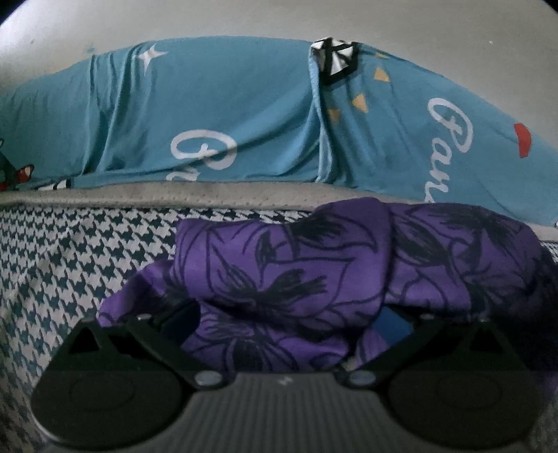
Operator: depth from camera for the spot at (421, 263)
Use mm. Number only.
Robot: 119
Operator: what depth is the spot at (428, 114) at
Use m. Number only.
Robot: 0.243
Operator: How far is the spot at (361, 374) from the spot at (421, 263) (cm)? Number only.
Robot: 7.8
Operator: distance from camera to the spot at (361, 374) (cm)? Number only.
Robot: 6.2
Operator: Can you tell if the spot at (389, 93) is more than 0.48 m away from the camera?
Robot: Nope.
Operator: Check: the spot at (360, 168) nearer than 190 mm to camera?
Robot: Nope.
